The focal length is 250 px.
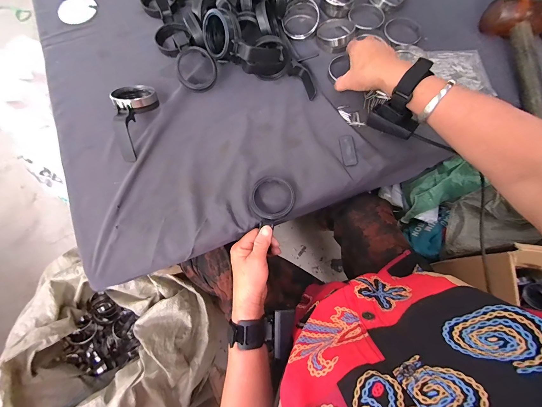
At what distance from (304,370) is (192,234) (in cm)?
23.3

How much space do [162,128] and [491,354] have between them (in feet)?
1.635

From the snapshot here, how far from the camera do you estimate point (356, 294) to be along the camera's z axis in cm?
32.9

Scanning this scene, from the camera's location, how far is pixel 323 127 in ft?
1.409

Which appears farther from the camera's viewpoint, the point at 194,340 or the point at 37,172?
the point at 37,172

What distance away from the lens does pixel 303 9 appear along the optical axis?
50.1cm

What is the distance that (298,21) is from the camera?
0.503 meters

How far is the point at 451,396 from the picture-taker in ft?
0.559

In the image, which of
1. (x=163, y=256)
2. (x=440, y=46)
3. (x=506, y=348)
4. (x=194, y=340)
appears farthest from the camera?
(x=194, y=340)

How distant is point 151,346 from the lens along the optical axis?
535 mm

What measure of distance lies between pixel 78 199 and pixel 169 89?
25.1 centimetres

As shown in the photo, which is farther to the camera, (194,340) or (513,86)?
(194,340)

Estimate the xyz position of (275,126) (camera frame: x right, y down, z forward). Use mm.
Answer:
(7, -134, 431)

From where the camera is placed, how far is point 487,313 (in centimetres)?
22.5

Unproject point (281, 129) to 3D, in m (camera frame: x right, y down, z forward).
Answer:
(0.018, -0.126, 0.427)

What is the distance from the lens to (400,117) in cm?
35.3

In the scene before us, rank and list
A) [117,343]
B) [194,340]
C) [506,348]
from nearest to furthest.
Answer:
1. [506,348]
2. [194,340]
3. [117,343]

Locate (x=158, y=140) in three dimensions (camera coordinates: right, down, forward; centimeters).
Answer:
(-19.3, -10.8, 42.7)

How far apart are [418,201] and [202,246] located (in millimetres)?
638

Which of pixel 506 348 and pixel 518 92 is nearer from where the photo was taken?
pixel 506 348

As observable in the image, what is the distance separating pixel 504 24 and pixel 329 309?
599 mm

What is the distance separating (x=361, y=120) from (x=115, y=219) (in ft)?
1.430

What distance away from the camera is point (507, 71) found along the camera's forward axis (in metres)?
0.449
